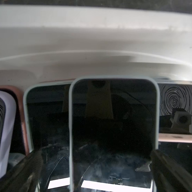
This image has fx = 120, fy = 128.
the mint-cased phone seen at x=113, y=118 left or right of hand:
right
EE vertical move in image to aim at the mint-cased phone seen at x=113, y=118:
up
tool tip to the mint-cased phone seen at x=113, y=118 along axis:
13 mm
